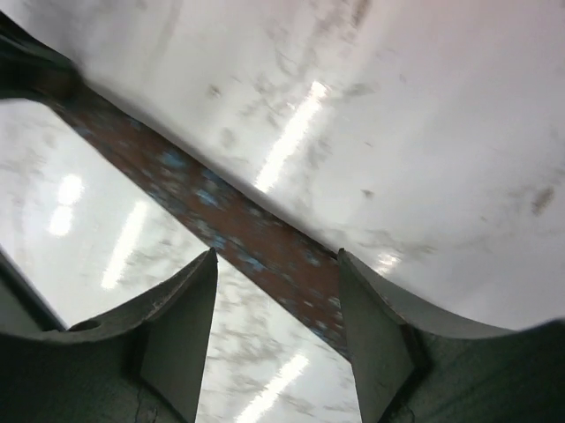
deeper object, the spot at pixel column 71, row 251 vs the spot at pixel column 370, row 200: the spot at pixel column 71, row 251
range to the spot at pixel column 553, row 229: 16cm
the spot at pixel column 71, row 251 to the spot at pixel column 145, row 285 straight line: 10cm
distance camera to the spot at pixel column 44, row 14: 28cm
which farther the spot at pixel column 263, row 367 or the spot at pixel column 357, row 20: the spot at pixel column 263, row 367
